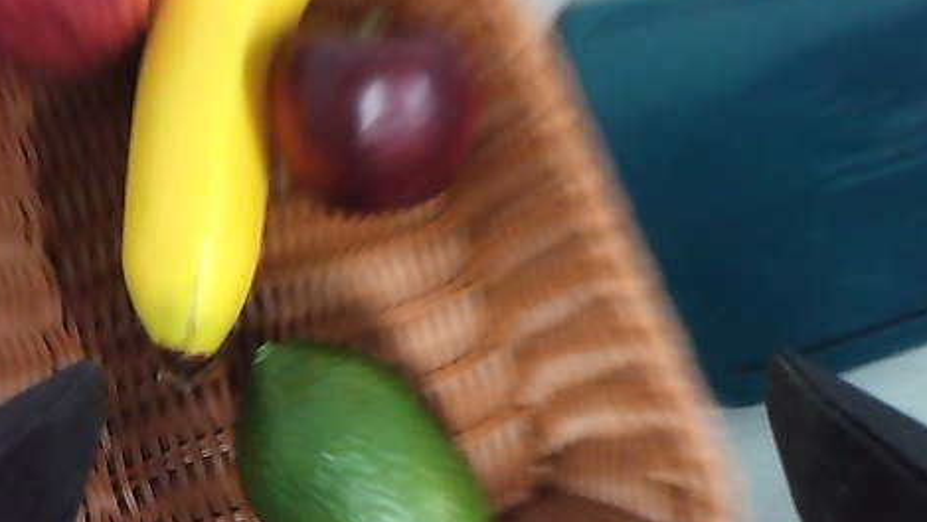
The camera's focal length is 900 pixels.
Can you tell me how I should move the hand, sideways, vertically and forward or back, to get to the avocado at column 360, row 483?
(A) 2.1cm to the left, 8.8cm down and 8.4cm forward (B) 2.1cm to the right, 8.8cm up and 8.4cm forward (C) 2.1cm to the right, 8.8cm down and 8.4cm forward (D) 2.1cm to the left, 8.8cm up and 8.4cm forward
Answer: A
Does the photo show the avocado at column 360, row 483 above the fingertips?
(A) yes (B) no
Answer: B
